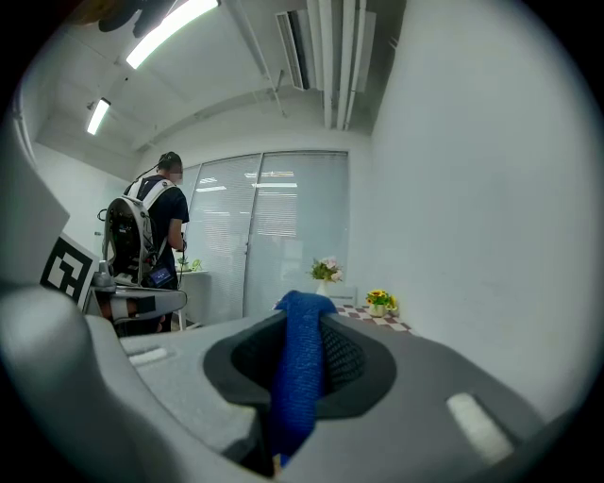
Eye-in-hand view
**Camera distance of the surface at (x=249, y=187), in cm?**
161.8 cm

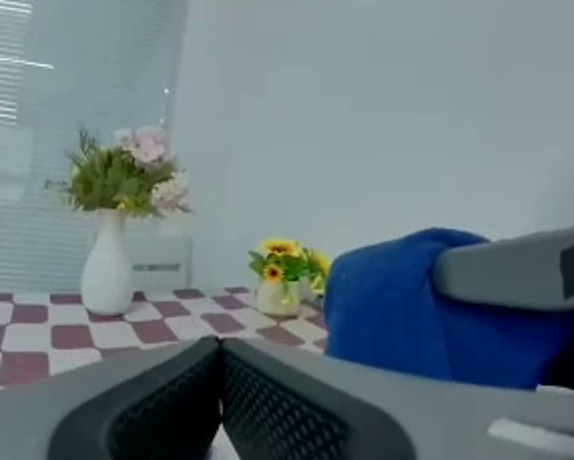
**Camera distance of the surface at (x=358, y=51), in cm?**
68.4 cm

